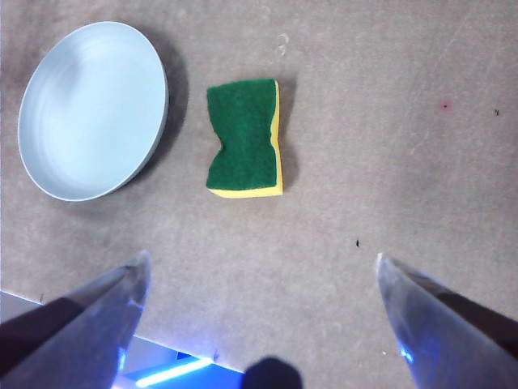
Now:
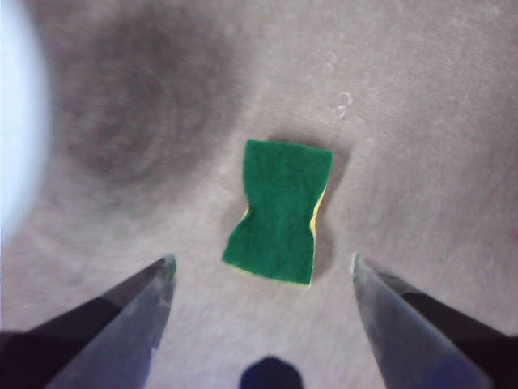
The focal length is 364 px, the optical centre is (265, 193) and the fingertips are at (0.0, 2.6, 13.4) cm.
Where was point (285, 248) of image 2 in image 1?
[251, 161]
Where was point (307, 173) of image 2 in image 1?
[258, 100]
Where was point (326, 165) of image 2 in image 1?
[271, 90]
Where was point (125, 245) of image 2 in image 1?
[137, 204]
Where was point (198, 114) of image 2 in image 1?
[171, 87]
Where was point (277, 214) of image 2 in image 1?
[240, 138]
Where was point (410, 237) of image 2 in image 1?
[357, 132]
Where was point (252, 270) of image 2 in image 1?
[230, 185]
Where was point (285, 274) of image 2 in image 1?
[255, 181]
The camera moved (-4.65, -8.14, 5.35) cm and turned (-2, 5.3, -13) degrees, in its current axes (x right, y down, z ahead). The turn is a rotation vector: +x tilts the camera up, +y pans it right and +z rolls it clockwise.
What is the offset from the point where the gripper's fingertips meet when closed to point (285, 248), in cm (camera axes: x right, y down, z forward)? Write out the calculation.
Match in image 1: (251, 161)
Lens distortion: small
With the camera's turn undone = (251, 161) rotated by (2, -5.3, 13) degrees = (226, 142)
Shift in y = 142 - 248 = -106 px
Pixels from centre = 142 - 193 = -51 px
Depth = (focal length × move down - pixels from centre × move ahead) / shift = (364 × (-8.14) - (-51) × 5.35) / (-106) = (-2962.96 - (-272.85)) / (-106) = -2690.11 / (-106) = 25.4 cm
Right of the camera = (x - centre x) × depth / focal length = (285 - 265) × 25.4 / 364 = 1.4 cm
Down from the camera = (y - centre y) × depth / focal length = (248 - 193) × 25.4 / 364 = 3.8 cm
From the fingertips = (right, down, depth) - fingertips = (1.4, 3.8, 25.4) - (0.0, 2.6, 13.4) = (1.4, 1.2, 12.0) cm
Between the fingers? no
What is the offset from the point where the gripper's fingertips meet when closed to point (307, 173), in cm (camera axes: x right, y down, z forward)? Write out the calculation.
Match in image 1: (258, 100)
Lens distortion: small
With the camera's turn undone = (258, 100) rotated by (2, -5.3, 13) degrees = (247, 83)
Shift in y = 83 - 173 = -90 px
Pixels from centre = 83 - 193 = -110 px
Depth = (focal length × move down - pixels from centre × move ahead) / shift = (364 × (-8.14) - (-110) × 5.35) / (-90) = (-2962.96 - (-588.5)) / (-90) = -2374.46 / (-90) = 26.4 cm
Right of the camera = (x - centre x) × depth / focal length = (307 - 265) × 26.4 / 364 = 3.0 cm
Down from the camera = (y - centre y) × depth / focal length = (173 - 193) × 26.4 / 364 = -1.5 cm
From the fingertips = (right, down, depth) - fingertips = (3.0, -1.5, 26.4) - (0.0, 2.6, 13.4) = (3.0, -4.1, 13.0) cm
Between the fingers? no
